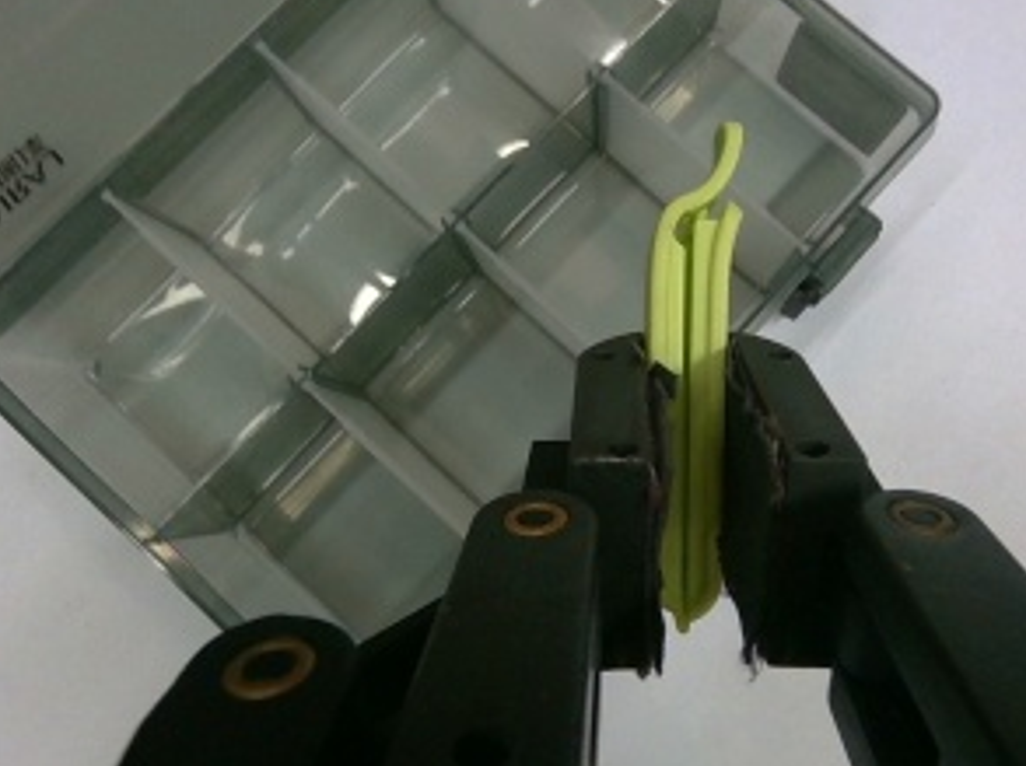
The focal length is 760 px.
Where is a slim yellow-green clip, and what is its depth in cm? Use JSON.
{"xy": [691, 250], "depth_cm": 8.7}
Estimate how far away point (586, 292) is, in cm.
20.9
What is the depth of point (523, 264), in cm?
20.9
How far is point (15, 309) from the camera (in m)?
0.174
